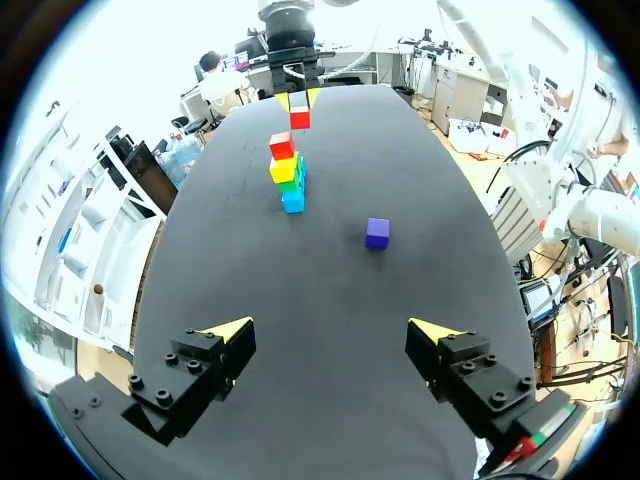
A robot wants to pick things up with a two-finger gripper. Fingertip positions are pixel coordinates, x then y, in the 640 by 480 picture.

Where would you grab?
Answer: [[359, 235], [394, 238]]

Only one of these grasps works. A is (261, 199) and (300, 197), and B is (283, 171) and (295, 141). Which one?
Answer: B

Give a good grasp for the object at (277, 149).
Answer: [[270, 153], [302, 148]]

